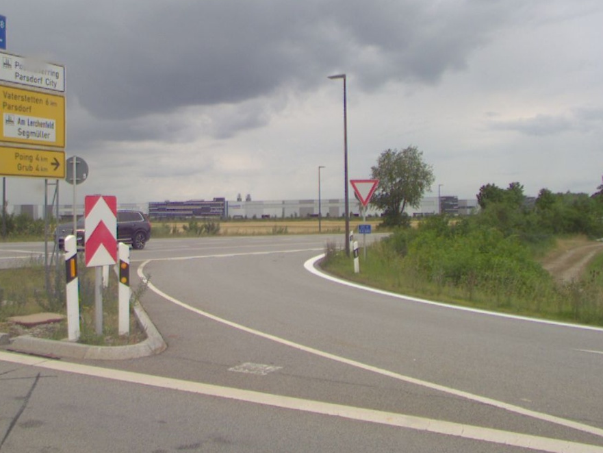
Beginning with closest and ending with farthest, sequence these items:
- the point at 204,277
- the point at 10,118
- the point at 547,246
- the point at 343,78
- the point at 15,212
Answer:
1. the point at 10,118
2. the point at 204,277
3. the point at 343,78
4. the point at 15,212
5. the point at 547,246

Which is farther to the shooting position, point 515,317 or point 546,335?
point 515,317

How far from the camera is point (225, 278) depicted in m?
17.5

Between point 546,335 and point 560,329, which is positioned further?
point 560,329

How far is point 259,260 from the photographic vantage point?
25493 mm

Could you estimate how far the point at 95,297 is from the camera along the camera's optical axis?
9.79 m

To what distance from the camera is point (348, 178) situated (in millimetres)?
26897

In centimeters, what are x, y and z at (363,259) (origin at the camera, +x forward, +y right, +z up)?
(2257, 197, -101)

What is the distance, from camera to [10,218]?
42000 mm

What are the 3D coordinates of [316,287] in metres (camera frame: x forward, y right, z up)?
(16.34, 0.31, -1.40)

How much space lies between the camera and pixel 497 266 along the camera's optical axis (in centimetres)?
1912

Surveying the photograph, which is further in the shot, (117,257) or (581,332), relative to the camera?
(581,332)

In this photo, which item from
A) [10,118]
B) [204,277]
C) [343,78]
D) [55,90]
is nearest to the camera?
[10,118]

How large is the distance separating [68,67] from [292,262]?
532 inches

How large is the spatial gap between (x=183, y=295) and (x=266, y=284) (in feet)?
13.5

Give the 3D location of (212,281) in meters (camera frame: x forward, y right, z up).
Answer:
(16.07, -2.16, -1.27)

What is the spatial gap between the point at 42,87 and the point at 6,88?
35.1 inches

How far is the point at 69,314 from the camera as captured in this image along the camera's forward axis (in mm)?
7827

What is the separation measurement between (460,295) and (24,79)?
10.4 m

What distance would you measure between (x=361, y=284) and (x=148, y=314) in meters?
9.74

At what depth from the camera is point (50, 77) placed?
12882 millimetres

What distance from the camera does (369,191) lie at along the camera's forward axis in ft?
88.3

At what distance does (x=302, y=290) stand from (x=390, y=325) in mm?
5421
